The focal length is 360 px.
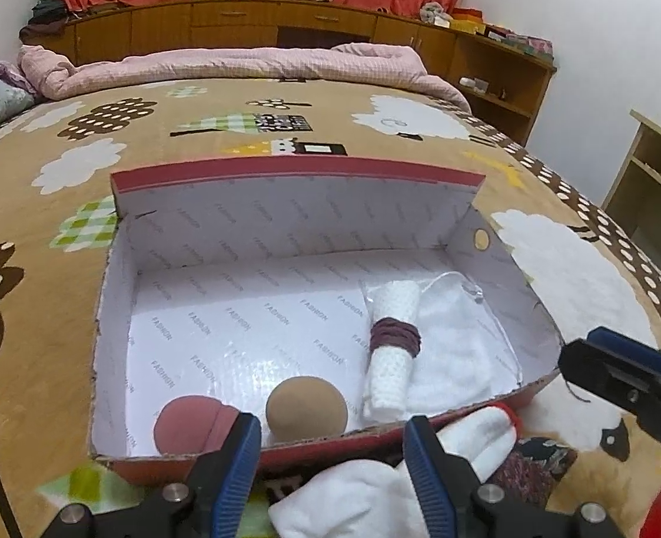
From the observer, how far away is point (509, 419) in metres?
0.16

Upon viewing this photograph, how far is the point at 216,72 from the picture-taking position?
2.976ft

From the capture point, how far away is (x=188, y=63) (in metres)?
0.90

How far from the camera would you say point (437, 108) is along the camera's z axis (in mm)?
896

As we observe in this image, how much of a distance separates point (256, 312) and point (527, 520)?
0.698 ft

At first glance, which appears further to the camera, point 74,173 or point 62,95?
point 62,95

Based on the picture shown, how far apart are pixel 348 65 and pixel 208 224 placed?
938 mm

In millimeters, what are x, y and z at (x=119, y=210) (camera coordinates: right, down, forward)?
(-141, -45, 212)

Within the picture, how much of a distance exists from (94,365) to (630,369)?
0.24 metres

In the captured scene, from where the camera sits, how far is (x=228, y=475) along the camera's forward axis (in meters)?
0.08

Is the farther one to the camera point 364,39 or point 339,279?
point 364,39

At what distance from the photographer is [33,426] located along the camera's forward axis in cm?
15.2

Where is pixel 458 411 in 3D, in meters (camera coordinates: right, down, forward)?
(0.065, 0.069, 0.163)

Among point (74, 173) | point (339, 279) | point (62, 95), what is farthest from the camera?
point (62, 95)

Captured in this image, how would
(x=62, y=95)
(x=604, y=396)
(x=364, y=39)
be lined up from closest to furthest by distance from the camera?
(x=604, y=396) < (x=62, y=95) < (x=364, y=39)

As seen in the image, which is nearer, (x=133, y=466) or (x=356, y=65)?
(x=133, y=466)

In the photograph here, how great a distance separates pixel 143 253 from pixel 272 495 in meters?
0.19

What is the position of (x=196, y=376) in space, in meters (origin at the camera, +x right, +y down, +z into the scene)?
(-0.082, 0.064, 0.202)

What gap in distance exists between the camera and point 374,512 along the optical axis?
11.8cm

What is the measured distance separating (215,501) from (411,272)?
0.26 metres

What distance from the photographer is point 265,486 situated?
0.16 m

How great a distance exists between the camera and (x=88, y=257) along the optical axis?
0.889 ft

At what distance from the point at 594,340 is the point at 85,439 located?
29.3 centimetres
